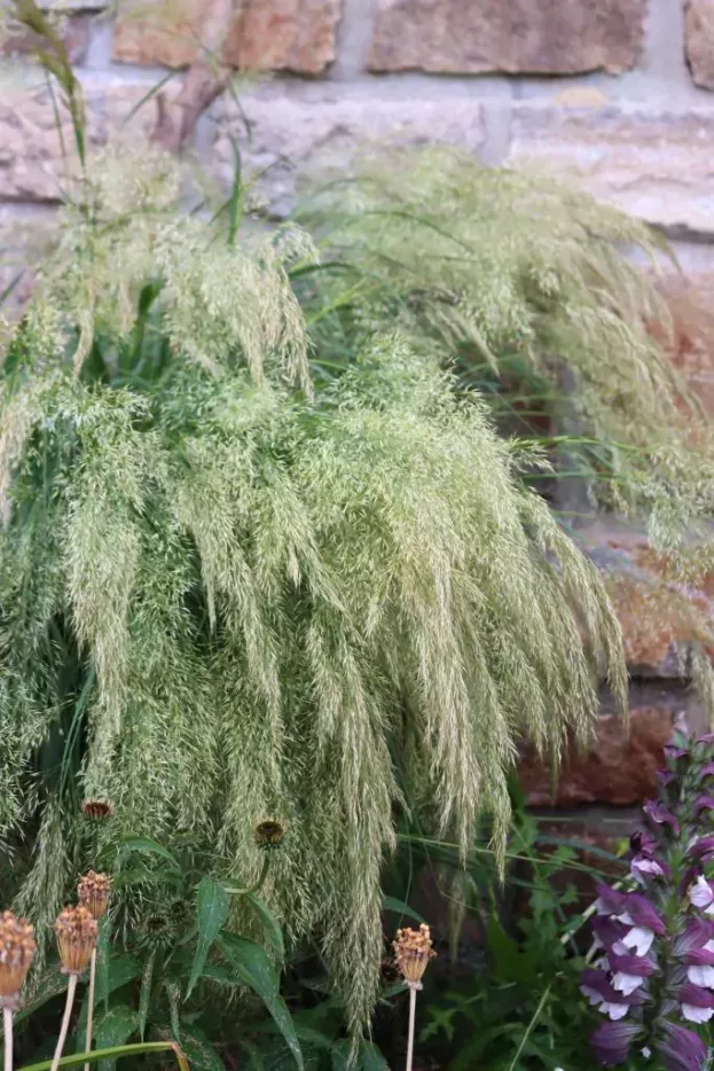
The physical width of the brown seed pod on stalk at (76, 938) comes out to 19 millimetres.
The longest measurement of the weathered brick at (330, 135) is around 271 millimetres.
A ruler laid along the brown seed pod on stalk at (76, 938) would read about 34 millimetres.
